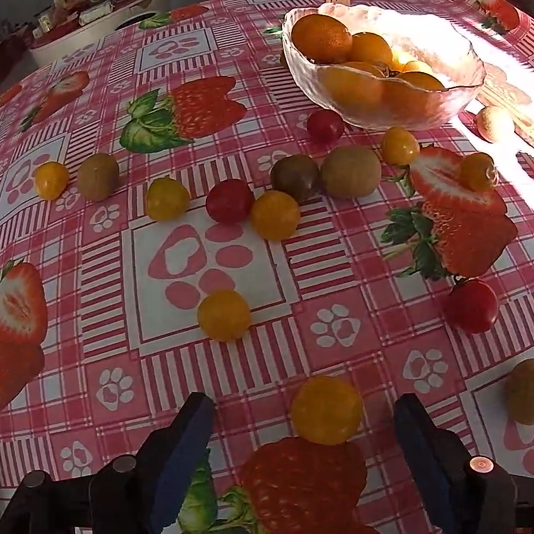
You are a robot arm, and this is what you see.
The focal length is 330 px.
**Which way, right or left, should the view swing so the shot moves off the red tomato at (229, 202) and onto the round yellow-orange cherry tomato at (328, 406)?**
Right.

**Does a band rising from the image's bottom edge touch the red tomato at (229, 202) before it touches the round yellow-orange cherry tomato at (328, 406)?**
No.

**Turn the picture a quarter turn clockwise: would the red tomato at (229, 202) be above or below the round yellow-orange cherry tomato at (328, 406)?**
Above.

